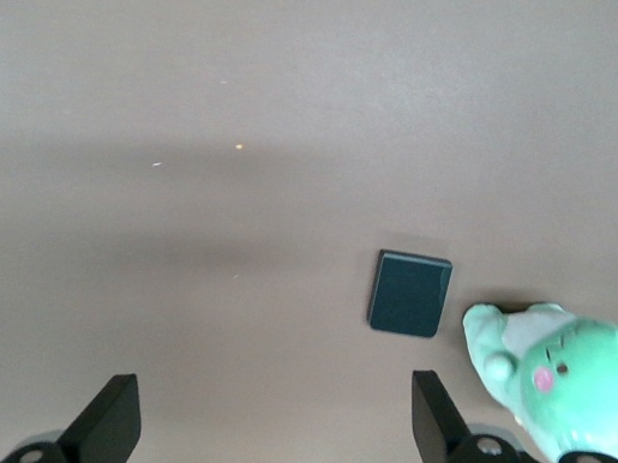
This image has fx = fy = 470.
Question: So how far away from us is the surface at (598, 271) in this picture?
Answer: Approximately 0.475 m.

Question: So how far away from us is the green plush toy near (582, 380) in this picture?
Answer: Approximately 0.328 m.

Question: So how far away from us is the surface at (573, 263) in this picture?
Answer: Approximately 0.473 m.

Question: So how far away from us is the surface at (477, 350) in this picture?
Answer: Approximately 0.445 m.

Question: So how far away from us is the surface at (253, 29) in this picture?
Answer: Approximately 0.422 m.

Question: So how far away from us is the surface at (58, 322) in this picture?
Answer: Approximately 0.493 m.

